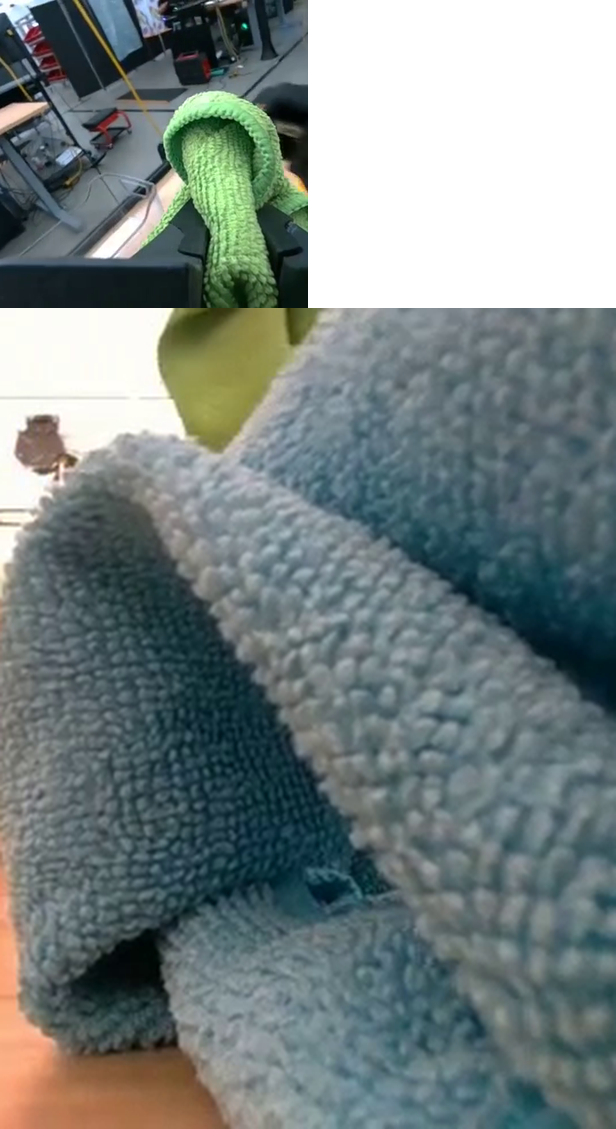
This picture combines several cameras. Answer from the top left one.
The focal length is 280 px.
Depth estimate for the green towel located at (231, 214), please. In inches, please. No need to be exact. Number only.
3

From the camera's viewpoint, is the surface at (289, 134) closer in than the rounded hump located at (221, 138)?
no

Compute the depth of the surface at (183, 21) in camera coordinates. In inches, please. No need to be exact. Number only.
161

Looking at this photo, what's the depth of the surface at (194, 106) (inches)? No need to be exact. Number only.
4

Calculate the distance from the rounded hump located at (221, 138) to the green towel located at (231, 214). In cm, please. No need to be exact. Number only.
3

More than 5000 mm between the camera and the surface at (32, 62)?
no

